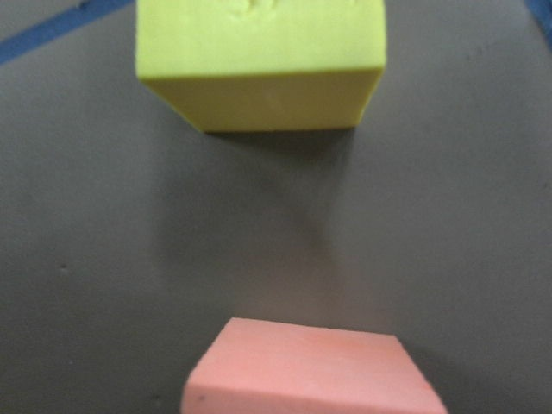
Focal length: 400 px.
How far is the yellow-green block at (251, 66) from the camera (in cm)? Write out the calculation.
True size ≈ 6.2 cm
Edges: (135, 66), (385, 66)
Size in pixels = 385 - 135 = 250 px
Depth = focal length · true size / size in pixels = 400 · 6.2 / 250 = 9.9 cm
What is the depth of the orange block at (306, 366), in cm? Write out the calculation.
True size ≈ 6.4 cm
Edges: (196, 366), (417, 366)
Size in pixels = 417 - 196 = 221 px
Depth = focal length · true size / size in pixels = 400 · 6.4 / 221 = 11.6 cm
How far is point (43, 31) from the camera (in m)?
0.168
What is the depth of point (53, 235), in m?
0.165
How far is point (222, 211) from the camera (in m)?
0.159
